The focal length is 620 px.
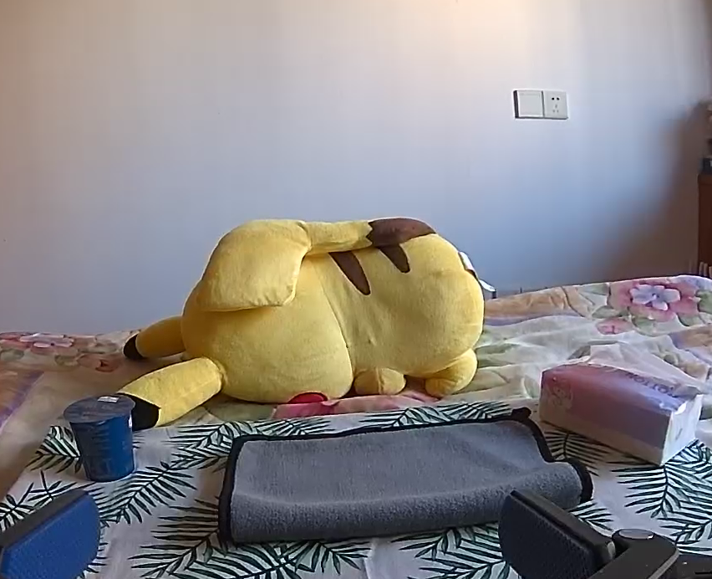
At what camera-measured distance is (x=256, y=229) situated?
767 millimetres

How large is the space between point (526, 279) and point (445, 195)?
1.195ft

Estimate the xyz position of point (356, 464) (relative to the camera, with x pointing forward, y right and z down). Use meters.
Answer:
(0.538, 0.001, 0.155)

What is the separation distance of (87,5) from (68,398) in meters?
1.347

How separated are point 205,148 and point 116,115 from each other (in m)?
0.283

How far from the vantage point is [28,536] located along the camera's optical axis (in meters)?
0.098

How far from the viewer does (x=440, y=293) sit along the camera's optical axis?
0.772 m

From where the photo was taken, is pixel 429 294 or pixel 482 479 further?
pixel 429 294

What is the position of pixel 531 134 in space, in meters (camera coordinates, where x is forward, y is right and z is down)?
(1.790, 0.532, -0.471)

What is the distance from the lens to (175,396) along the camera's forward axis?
67.3 cm

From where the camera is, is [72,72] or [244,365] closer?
[244,365]

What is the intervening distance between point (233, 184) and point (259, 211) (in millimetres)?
107

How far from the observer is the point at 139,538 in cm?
43.7

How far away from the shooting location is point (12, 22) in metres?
1.553

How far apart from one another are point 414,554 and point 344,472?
4.94 inches

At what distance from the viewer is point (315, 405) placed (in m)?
0.732

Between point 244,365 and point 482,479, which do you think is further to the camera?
point 244,365

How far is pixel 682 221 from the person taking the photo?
1.880m

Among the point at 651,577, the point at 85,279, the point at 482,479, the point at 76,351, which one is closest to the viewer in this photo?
the point at 651,577

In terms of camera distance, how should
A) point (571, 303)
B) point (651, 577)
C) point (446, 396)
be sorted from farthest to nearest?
point (571, 303)
point (446, 396)
point (651, 577)

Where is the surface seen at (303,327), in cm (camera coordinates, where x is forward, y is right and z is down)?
(74.0, -6.2, 4.5)

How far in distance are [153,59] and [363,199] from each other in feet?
2.401

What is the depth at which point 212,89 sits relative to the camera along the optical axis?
167.6 centimetres
